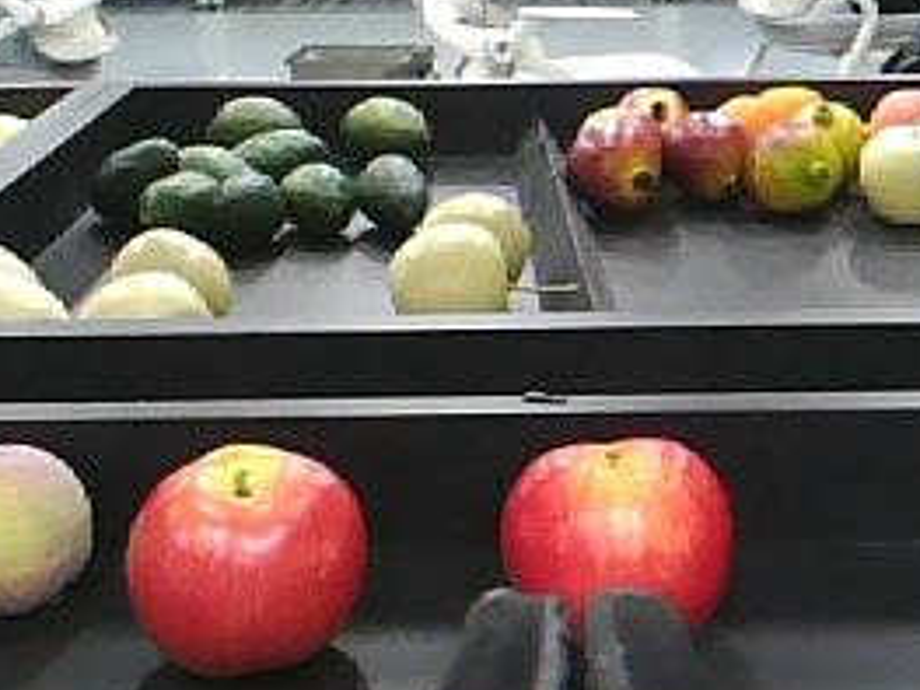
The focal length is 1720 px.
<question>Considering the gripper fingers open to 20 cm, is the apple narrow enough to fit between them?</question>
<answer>Yes.</answer>
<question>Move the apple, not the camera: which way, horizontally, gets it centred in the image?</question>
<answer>right</answer>
